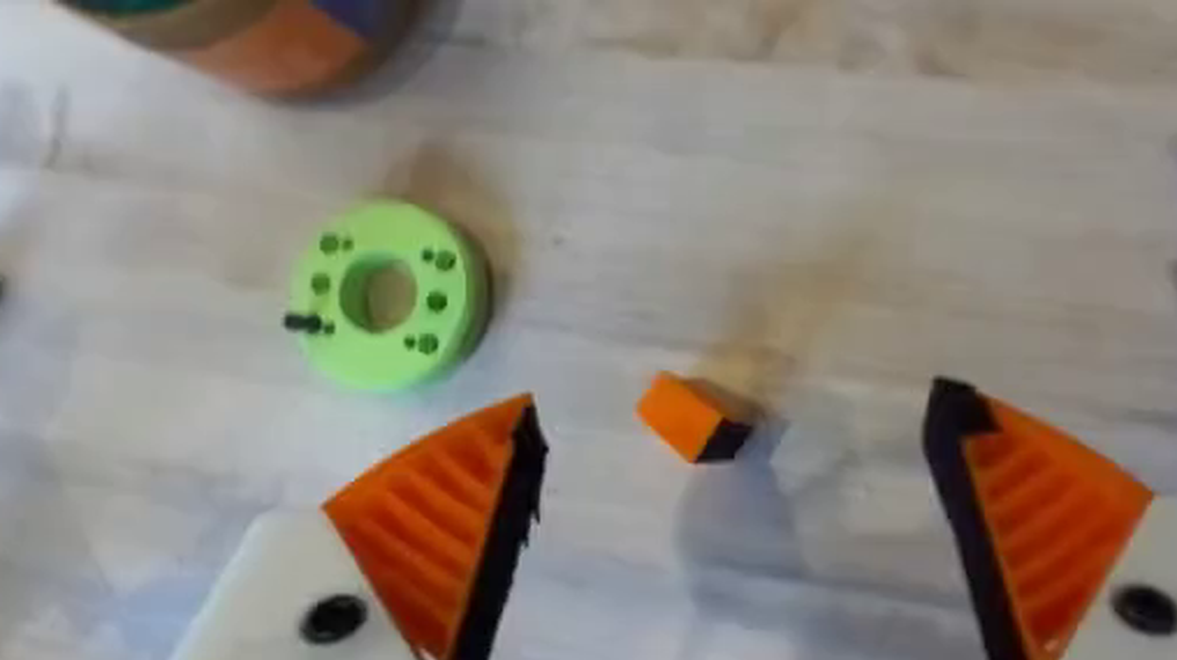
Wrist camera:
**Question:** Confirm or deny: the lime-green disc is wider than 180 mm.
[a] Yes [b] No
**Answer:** [b] No

